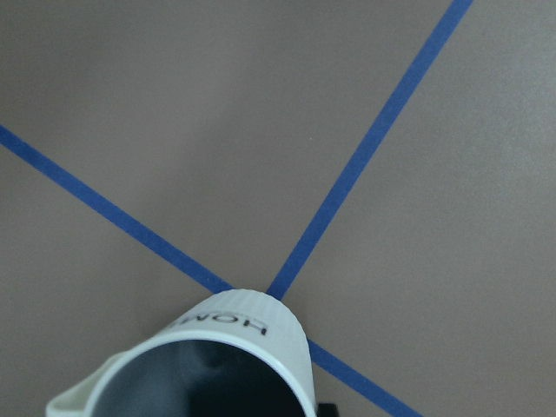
What is the depth value of the surface at x=10, y=138 in cm? No need to be exact. 26 centimetres
The surface at x=58, y=394 is how far from the camera in cm? No need to be exact. 25 centimetres
the surface at x=204, y=307 or the surface at x=111, y=162 nearer to camera The surface at x=204, y=307
what's the real distance the surface at x=498, y=337 to the surface at x=486, y=266
Report lengths in cm. No need to be exact. 4 centimetres
depth of the surface at x=302, y=196
Report lengths in cm. No need to be exact. 24 centimetres
